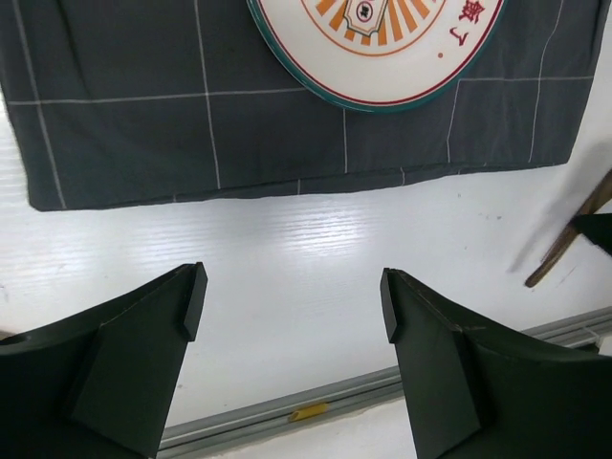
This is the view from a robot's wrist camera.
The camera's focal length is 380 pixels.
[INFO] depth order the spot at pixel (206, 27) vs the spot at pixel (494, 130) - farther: spot at pixel (494, 130)
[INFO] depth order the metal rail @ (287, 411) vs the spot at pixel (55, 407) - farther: metal rail @ (287, 411)
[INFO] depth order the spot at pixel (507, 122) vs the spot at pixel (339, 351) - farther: spot at pixel (339, 351)
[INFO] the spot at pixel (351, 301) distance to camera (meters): 0.360
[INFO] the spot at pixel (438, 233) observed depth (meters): 0.365
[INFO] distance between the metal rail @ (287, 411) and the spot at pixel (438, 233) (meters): 0.238
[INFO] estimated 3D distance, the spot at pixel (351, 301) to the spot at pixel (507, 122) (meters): 0.213
